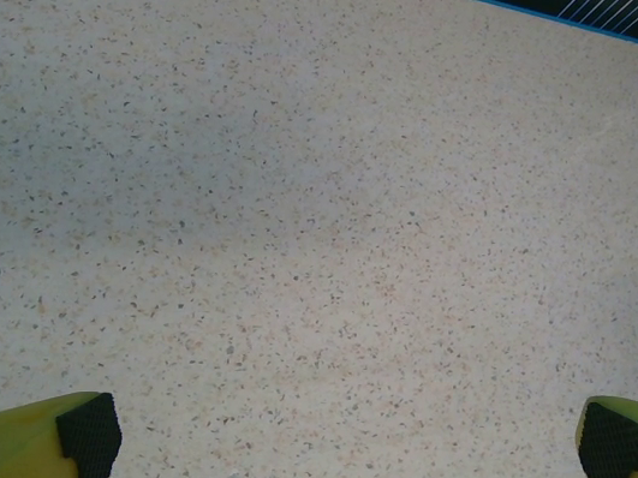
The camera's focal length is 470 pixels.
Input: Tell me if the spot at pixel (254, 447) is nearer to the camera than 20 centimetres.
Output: No
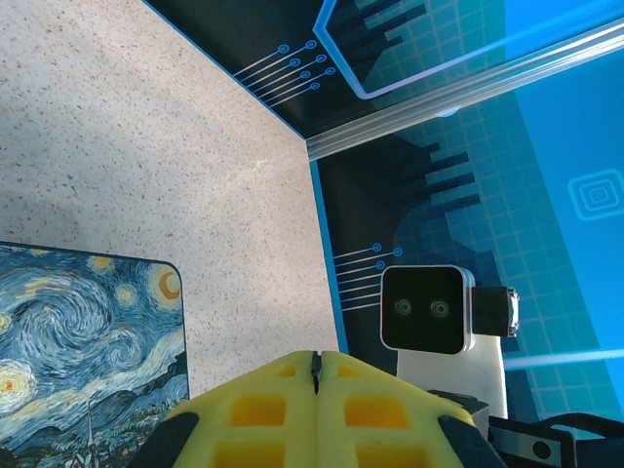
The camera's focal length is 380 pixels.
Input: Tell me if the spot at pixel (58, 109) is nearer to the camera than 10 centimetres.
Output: No
